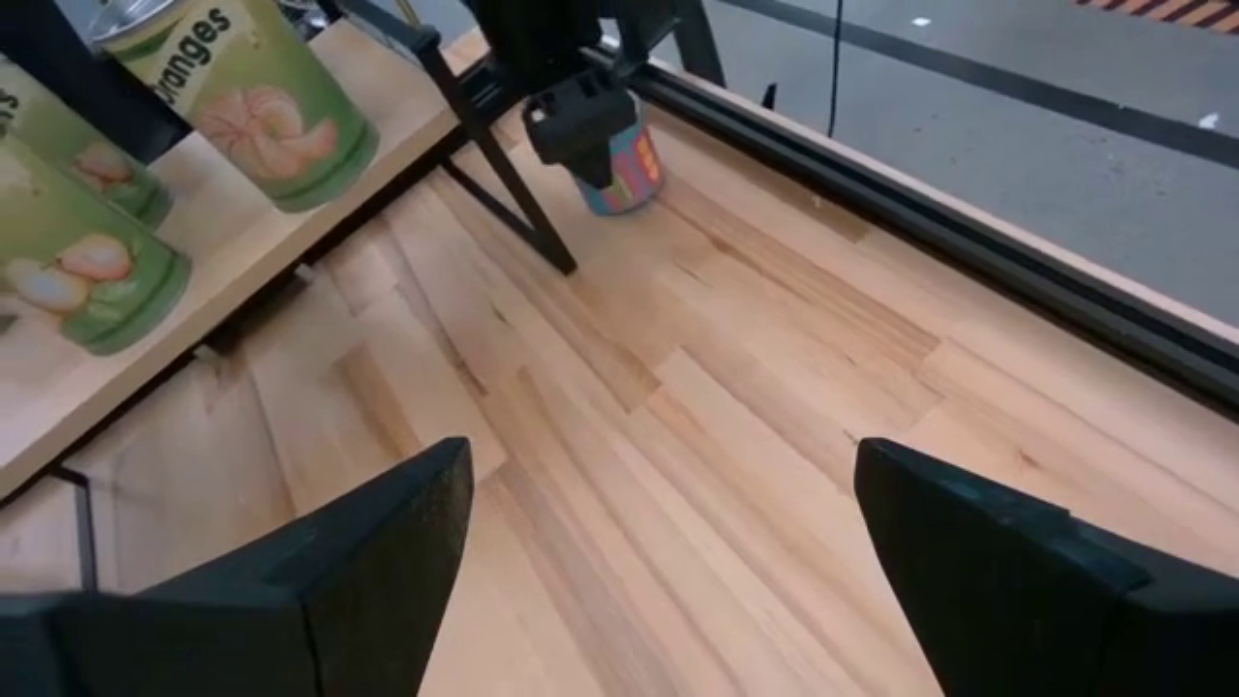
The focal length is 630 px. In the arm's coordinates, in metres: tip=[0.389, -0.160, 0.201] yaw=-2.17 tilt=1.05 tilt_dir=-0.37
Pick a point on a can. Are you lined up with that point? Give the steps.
Can: at (624, 175)
Where the gripper would land if lowered vertically: (817, 674)
Error right in the picture: about -0.064 m
Error up in the picture: about 0.296 m
Picture right, in the arm's axes = (cos(yaw), sin(yaw)) = (cos(-2.17), sin(-2.17)) = (-0.564, -0.826)
Picture up, in the arm's axes = (-sin(yaw), cos(yaw)) = (0.826, -0.564)
Move = error right * picture right + error up * picture up = -0.064 * (-0.564, -0.826) + 0.296 * (0.826, -0.564) = (0.281, -0.114) m
Goal = tip + move = (0.389, -0.160) + (0.281, -0.114) = (0.670, -0.274) m
Length of the move = sqrt(0.281^2 + (-0.114)^2) = 0.303 m
Lined up (within 0.02 m)? 0.303 >= 0.02, so no
